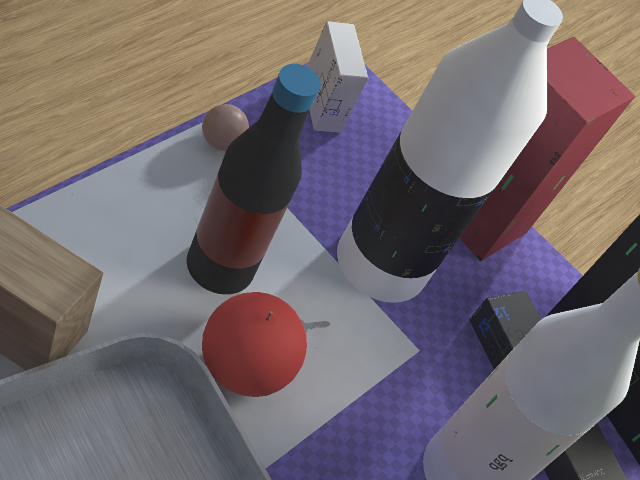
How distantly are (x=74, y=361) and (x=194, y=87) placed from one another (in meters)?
1.629

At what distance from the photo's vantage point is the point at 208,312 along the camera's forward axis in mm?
866

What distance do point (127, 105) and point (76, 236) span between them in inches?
55.77

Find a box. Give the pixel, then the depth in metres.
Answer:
[336, 76], 0.973 metres

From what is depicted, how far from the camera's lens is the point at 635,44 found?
2.961 metres

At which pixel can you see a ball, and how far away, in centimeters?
[223,125], 94.0 centimeters

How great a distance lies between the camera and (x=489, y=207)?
0.956 meters

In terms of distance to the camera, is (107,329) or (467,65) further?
(107,329)

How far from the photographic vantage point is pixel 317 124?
40.07 inches

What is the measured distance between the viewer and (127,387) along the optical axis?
2.627ft

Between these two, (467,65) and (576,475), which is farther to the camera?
(576,475)

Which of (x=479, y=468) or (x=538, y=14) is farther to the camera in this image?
(x=479, y=468)

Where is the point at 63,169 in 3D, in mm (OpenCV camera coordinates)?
(-511, -140, 2091)

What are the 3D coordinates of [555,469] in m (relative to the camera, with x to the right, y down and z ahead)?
(0.194, 0.189, 0.866)

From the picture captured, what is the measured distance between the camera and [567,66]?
2.868 feet

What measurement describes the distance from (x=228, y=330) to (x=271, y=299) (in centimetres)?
4.4

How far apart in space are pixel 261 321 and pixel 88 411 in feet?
0.474

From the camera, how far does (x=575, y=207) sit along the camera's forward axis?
2494mm

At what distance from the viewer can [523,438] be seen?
0.733 meters
